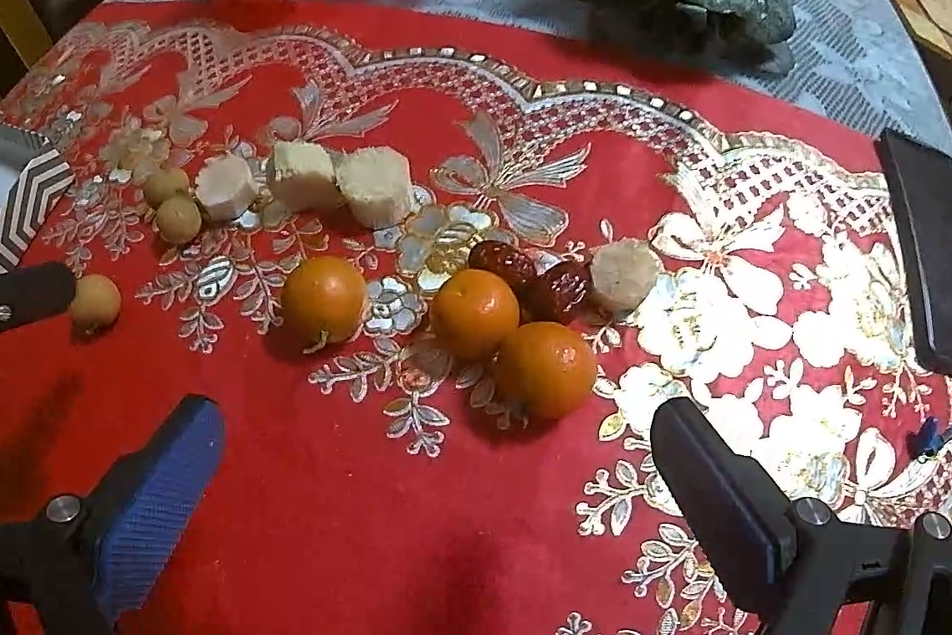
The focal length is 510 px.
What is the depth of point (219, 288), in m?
0.22
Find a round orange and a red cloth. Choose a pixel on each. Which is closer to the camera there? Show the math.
Round orange: pixel (476, 309), depth ≈ 17.7 cm
Red cloth: pixel (383, 577), depth ≈ 15.3 cm
Comparison: 15.3 < 17.7
Answer: red cloth
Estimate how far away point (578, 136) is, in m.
0.25
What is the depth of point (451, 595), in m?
0.15
